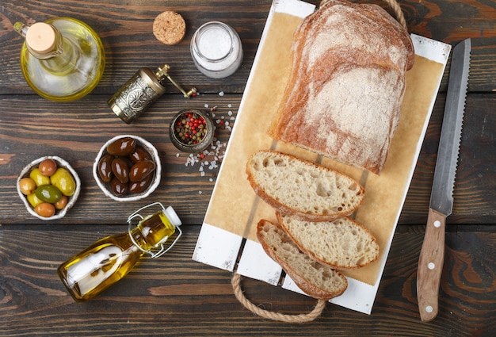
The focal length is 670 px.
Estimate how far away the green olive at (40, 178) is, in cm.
77.0
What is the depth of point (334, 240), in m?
0.75
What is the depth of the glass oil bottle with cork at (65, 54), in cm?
76.2
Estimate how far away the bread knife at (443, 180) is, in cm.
77.4
